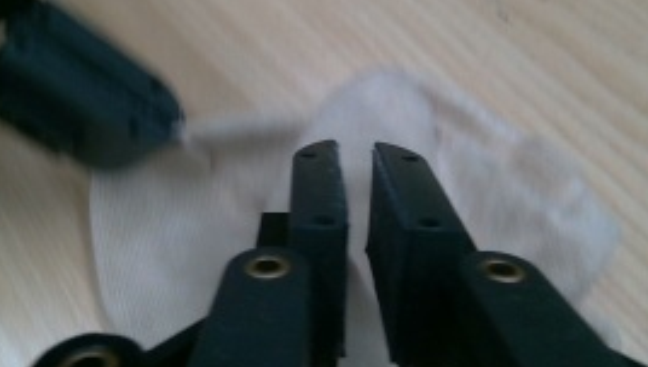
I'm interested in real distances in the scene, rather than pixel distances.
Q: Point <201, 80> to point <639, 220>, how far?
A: About 5.2 in.
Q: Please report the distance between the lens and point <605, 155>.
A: About 6.2 in.
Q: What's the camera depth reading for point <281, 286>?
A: About 2.5 in.
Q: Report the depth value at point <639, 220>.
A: About 5.8 in.
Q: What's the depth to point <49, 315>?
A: About 4.7 in.
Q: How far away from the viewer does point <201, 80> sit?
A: About 6.3 in.
